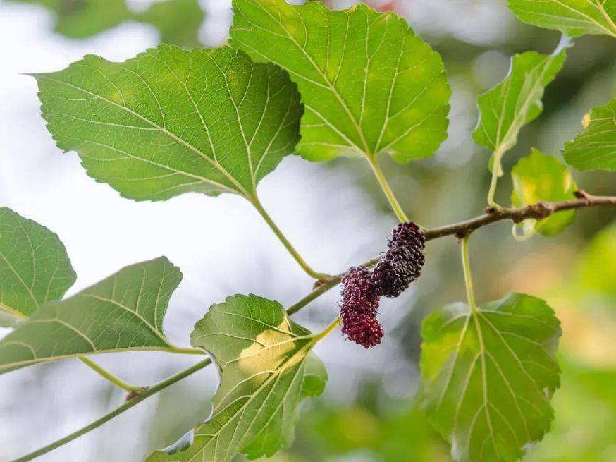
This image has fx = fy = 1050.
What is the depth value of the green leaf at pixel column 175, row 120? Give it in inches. About 11.3 in
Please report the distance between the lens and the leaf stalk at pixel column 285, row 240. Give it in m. About 0.314 m
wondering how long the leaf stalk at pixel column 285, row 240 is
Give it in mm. About 32 mm
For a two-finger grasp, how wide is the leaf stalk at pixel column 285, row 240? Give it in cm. About 0.2 cm
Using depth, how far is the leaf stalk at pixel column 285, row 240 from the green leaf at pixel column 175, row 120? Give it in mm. About 51 mm
